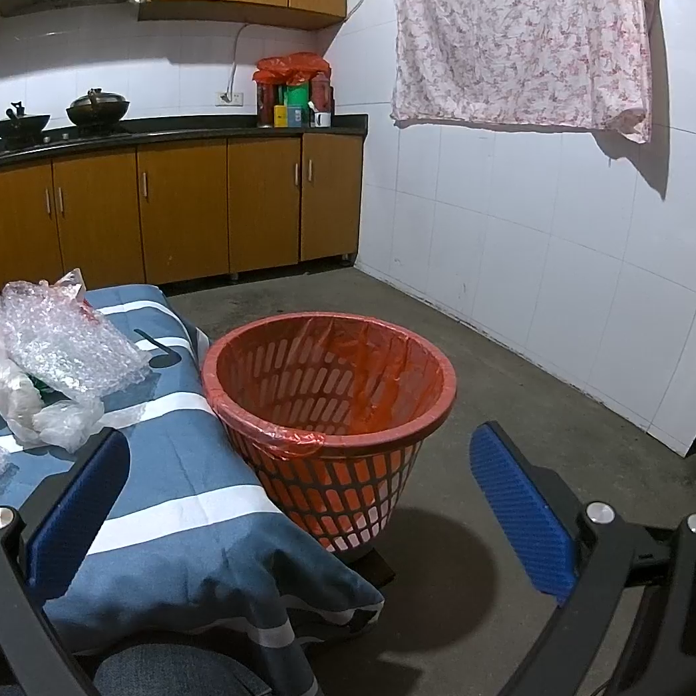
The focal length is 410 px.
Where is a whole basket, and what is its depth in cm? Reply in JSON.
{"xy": [329, 405], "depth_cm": 59.8}
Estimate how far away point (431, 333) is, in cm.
160.1
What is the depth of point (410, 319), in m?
1.716
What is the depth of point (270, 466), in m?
0.358
